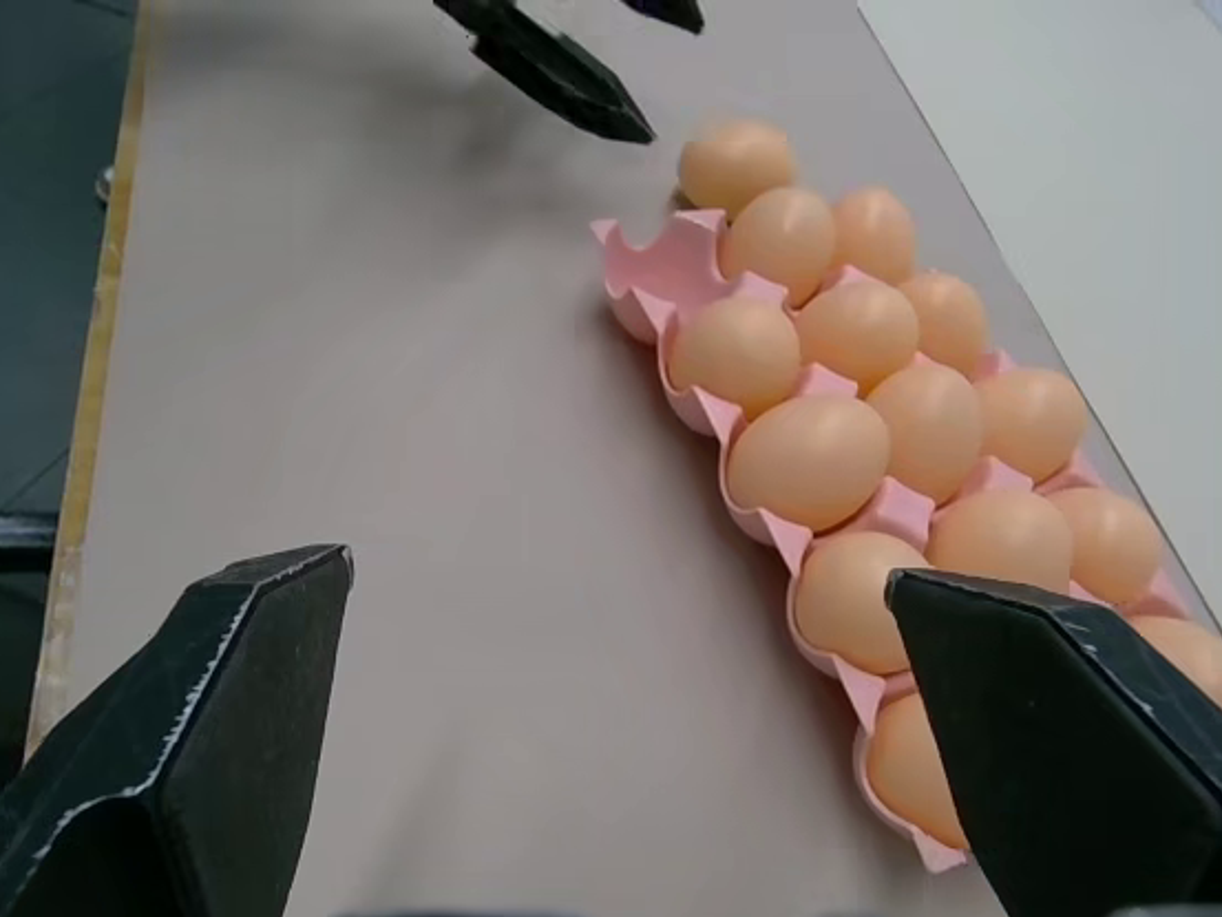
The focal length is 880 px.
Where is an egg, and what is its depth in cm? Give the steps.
Pixel: (807, 462)
Edges: (741, 436), (881, 478)
Size in the image = √((881 - 741)² + (478 - 436)²) = 146 px
True size ≈ 4.1 cm
Distance from the camera = focal length · true size / size in the image = 880 · 4.1 / 146 = 24.7 cm
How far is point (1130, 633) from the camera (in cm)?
7.2
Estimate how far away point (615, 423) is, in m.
0.292
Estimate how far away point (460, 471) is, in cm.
26.4
